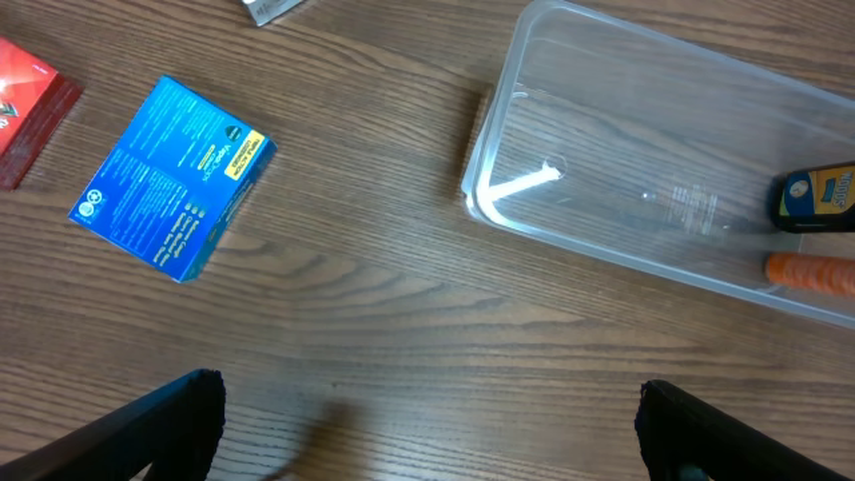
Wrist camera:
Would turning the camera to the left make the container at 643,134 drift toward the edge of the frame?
Yes.
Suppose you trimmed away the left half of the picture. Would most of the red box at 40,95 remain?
No.
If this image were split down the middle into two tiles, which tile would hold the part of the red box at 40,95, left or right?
Left.
